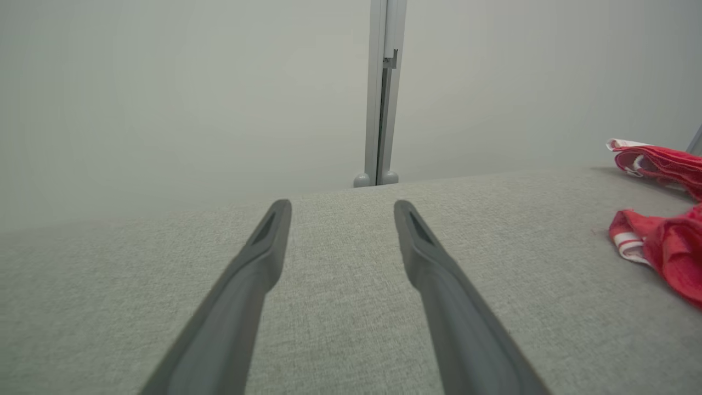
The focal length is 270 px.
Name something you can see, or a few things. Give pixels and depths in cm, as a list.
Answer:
- grey metal post (384, 92): 58.6 cm
- pale grey wall (164, 83): 47.2 cm

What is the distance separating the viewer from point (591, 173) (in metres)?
0.37

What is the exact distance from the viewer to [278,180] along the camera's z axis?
0.60 meters

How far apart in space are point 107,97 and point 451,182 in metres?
0.60

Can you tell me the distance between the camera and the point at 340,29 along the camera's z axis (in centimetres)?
49.3

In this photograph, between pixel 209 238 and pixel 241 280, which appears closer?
pixel 241 280

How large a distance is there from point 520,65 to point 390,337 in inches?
26.94

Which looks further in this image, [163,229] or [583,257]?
[163,229]

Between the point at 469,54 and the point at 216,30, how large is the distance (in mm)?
496

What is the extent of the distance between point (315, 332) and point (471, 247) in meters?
0.14

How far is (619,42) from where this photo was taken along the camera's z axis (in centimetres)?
62.6

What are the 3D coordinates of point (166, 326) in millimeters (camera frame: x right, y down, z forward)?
(-111, 84, 157)

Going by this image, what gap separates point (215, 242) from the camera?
232mm

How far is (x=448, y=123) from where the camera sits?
0.63m

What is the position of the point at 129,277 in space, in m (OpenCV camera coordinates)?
(-0.167, 0.068, 0.194)

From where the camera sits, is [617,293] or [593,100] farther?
[593,100]

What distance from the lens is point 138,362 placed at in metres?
0.14

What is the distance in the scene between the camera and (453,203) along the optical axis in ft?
0.94
